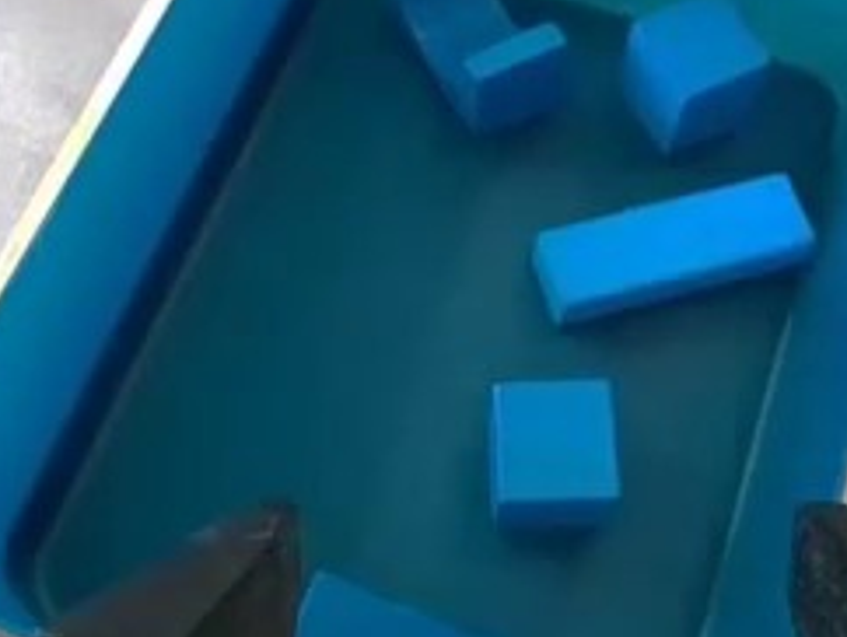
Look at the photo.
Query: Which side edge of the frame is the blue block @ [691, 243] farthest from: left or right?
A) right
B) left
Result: B
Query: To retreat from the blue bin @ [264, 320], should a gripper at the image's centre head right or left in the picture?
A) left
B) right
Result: B
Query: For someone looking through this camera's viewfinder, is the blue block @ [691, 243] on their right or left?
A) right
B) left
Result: A
